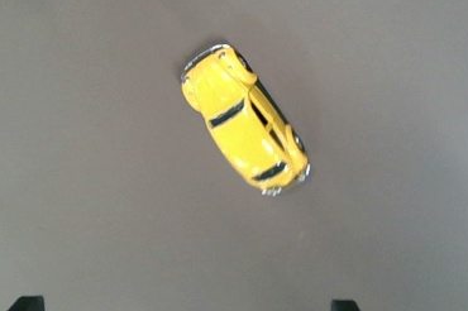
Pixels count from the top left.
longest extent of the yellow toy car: 4.3 inches
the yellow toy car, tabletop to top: 1.4 inches
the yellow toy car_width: 1.9 inches
